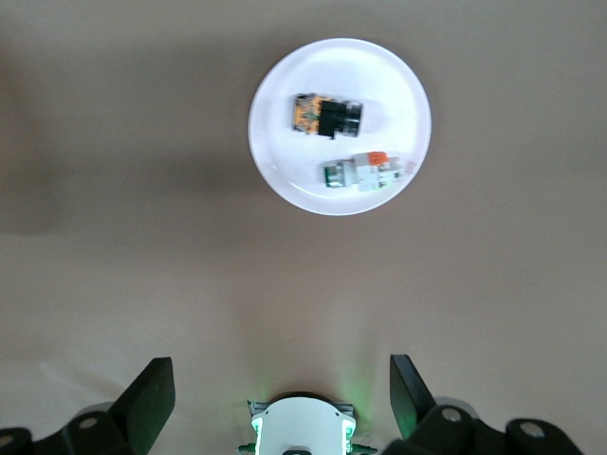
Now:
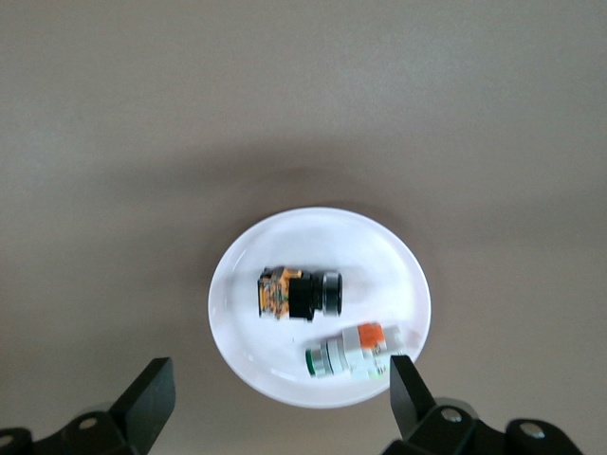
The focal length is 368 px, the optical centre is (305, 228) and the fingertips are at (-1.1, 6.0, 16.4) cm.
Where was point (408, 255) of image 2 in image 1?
[419, 96]
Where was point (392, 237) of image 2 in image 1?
[411, 77]
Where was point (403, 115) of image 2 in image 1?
out of view
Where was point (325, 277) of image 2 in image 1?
[350, 105]
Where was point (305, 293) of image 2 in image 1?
[332, 115]
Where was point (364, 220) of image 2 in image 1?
[390, 57]
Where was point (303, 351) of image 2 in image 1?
[320, 169]
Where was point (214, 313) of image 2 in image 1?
[253, 128]
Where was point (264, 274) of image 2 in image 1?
[299, 96]
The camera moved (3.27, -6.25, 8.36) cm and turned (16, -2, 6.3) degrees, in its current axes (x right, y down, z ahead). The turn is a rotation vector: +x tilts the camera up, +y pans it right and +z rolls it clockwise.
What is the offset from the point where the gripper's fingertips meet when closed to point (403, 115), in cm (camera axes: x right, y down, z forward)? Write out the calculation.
Match in image 1: out of view, so can't triangulate
Estimated depth ~ 27.6 cm
Right of the camera = (x - centre x) * depth / focal length = (403 - 305) * 27.6 / 368 = 7.4 cm
Down from the camera = (y - centre y) * depth / focal length = (115 - 228) * 27.6 / 368 = -8.5 cm
Offset = (right, down, depth) - fingertips = (7.4, -8.5, 27.6) - (-1.1, 6.0, 16.4) = (8.5, -14.5, 11.2) cm
If I closed now, would that point be between the fingertips? no
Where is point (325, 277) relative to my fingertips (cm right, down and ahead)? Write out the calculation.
Match in image 1: (350, 105)
Lens distortion: small
Without the rotation = (350, 105) rotated by (-16, 2, -6.3) degrees = (353, 207)
Shift in y = 207 - 277 = -70 px
Pixels from centre = 207 - 228 = -21 px
Depth = (focal length * move down - pixels from centre * move ahead) / shift = (368 * (-6.25) - (-21) * 8.36) / (-70) = (-2300 - (-175.56)) / (-70) = -2124.44 / (-70) = 30.3 cm
Right of the camera = (x - centre x) * depth / focal length = (325 - 305) * 30.3 / 368 = 1.6 cm
Down from the camera = (y - centre y) * depth / focal length = (277 - 228) * 30.3 / 368 = 4.0 cm
Offset = (right, down, depth) - fingertips = (1.6, 4.0, 30.3) - (-1.1, 6.0, 16.4) = (2.7, -2.0, 13.9) cm
If I closed now, would that point be between the fingertips? no
